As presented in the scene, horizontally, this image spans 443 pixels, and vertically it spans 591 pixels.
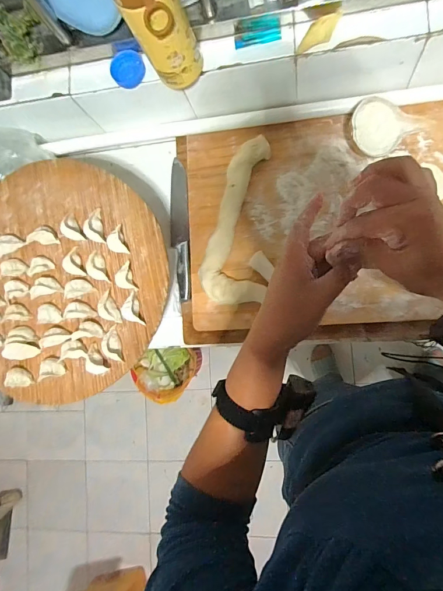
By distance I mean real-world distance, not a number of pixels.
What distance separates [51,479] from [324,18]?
1812 mm

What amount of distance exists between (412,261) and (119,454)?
5.043 ft

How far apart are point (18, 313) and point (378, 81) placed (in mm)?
738

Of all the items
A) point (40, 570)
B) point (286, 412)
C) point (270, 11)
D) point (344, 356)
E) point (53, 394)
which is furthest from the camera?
point (40, 570)

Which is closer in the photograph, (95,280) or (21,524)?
(95,280)

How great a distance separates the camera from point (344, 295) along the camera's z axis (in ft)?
1.909

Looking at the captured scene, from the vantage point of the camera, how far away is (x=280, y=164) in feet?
2.070

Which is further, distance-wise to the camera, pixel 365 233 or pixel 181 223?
pixel 181 223

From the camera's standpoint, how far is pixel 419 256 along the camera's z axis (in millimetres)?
240

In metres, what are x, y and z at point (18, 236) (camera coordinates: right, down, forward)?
(-0.361, -0.104, 0.643)

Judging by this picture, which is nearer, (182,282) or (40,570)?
(182,282)

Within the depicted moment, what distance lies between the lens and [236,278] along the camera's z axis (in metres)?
0.637

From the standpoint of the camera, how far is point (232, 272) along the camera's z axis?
63.9 centimetres

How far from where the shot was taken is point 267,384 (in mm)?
310

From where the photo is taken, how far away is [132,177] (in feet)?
2.479

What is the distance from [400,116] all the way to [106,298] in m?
0.594

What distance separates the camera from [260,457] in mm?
334

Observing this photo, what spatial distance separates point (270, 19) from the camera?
52.8cm

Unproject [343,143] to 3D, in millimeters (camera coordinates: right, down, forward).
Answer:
(231, -282, 610)

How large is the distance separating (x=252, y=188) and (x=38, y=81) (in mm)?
409

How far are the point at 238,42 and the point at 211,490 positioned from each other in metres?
0.626

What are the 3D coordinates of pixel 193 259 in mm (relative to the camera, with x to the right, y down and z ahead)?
(-49, -68, 667)

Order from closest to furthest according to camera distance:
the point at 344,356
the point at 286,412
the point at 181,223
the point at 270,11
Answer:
1. the point at 286,412
2. the point at 270,11
3. the point at 181,223
4. the point at 344,356
